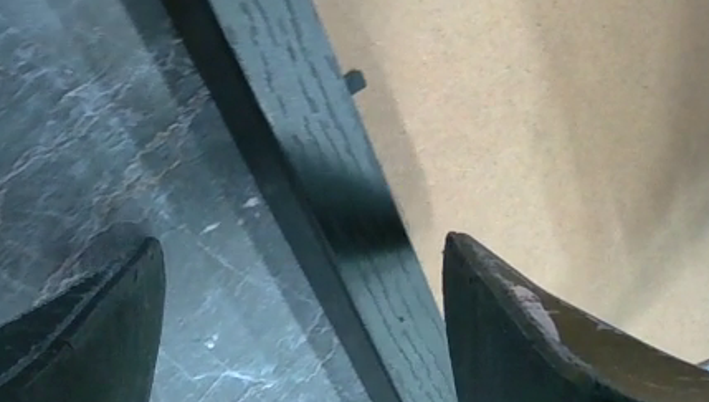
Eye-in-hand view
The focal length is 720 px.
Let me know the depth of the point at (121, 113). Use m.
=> The point at (121, 113) sits about 0.137 meters away.
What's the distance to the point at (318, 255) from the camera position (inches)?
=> 6.2 inches or so.
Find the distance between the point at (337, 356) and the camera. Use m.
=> About 0.189 meters from the camera.
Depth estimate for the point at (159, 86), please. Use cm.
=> Roughly 13.9 centimeters.
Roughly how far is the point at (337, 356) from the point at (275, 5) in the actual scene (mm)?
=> Straight line: 99 millimeters.
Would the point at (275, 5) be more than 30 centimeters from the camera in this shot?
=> No
